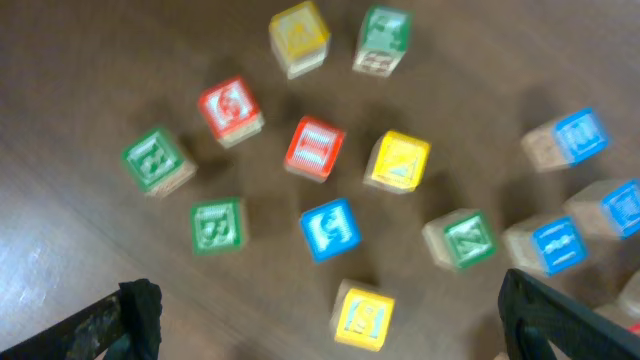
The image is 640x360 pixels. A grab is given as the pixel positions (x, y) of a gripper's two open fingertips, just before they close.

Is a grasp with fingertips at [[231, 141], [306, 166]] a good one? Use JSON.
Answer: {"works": false, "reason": "finger_hits_object"}

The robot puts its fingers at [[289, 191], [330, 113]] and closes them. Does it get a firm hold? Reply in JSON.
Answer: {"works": true}

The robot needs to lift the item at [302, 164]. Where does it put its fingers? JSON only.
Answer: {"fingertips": [[279, 140], [347, 166]]}

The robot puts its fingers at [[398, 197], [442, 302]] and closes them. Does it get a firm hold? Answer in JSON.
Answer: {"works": false, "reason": "slips"}

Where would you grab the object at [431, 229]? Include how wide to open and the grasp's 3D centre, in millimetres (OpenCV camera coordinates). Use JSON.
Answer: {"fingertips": [[415, 258], [492, 220]], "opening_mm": 64, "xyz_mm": [97, 42, 233]}

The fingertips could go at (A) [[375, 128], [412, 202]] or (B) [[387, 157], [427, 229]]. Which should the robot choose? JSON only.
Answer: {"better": "A", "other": "finger_hits_object"}

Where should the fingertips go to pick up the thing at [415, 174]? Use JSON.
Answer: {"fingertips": [[355, 154], [425, 177]]}

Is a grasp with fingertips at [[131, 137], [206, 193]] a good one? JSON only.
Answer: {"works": true}

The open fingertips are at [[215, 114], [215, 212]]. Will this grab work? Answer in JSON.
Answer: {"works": false, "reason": "slips"}

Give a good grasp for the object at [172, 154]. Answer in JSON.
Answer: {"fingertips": [[135, 188], [200, 141]]}

